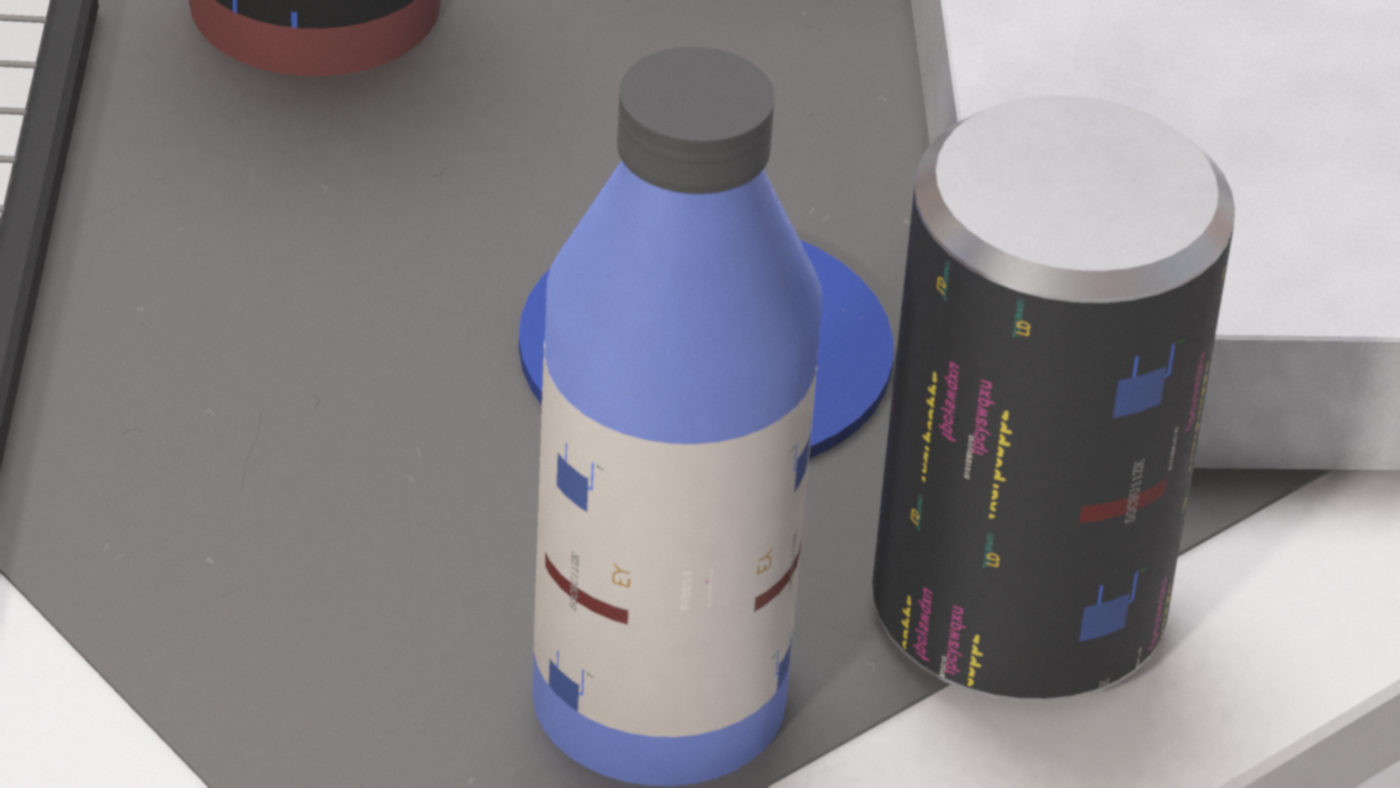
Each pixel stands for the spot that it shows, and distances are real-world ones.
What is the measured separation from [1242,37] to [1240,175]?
56mm

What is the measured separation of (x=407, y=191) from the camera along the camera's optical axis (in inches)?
41.96

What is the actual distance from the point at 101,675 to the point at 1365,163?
1.063 ft

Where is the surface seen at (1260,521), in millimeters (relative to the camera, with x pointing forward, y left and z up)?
(992, -129, -29)

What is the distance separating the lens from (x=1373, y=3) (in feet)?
3.533

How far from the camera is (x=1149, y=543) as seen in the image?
91.8 centimetres

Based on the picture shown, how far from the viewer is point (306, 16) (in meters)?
1.087

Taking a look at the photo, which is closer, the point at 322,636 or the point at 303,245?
the point at 322,636

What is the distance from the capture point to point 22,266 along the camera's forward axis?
1.015m

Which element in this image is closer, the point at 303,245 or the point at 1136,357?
the point at 1136,357

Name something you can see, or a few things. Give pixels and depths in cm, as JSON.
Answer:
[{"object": "can", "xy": [1048, 394], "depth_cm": 87.9}]

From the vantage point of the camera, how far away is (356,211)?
105.9 cm

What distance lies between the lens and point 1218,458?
100.0 centimetres

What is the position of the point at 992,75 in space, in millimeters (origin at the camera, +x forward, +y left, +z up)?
(1046, -71, 77)

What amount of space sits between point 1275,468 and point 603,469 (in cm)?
20.7

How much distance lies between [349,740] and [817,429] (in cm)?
14.4

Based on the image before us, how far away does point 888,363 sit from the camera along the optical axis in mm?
1020

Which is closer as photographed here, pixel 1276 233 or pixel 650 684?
pixel 650 684
